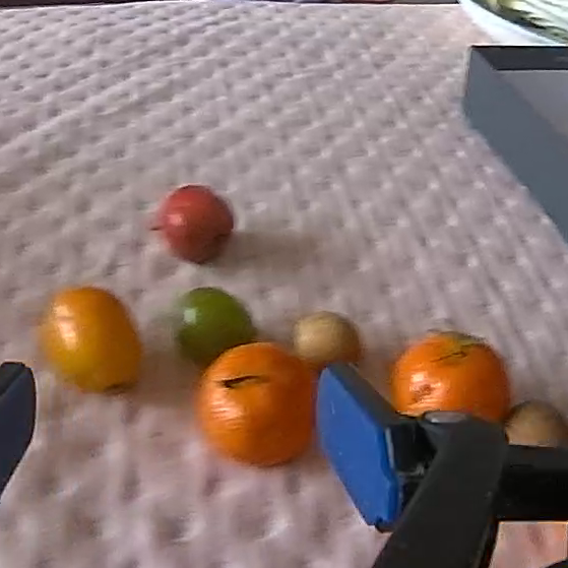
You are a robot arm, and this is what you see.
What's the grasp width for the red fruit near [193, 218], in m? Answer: 0.031
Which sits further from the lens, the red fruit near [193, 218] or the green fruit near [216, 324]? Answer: red fruit
